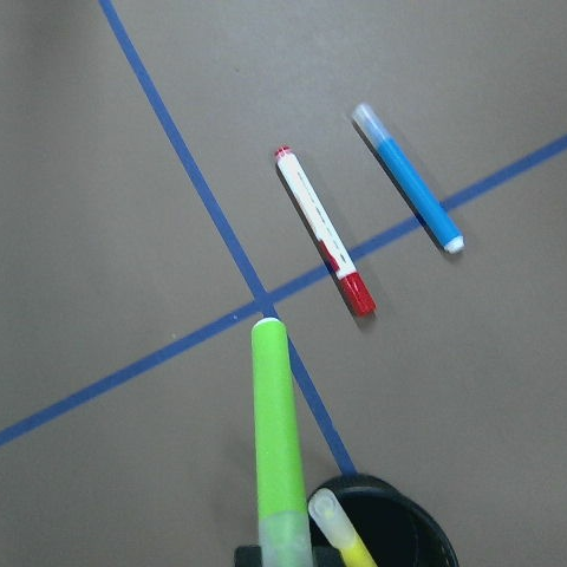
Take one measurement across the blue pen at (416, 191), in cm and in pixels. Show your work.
Real size ≈ 13.8 cm
Edges: (357, 108), (458, 250)
Size in the image = √((458 - 357)² + (250 - 108)²) = 174 px
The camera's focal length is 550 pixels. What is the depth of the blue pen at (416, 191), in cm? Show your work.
Depth = focal length × real size / size in the image = 550 × 13.8 / 174 = 43.6 cm
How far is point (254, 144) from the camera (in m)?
0.452
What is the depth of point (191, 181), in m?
0.452
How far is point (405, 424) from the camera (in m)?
0.386
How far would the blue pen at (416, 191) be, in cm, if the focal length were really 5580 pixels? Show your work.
Depth = focal length × real size / size in the image = 5580 × 13.8 / 174 = 442.6 cm
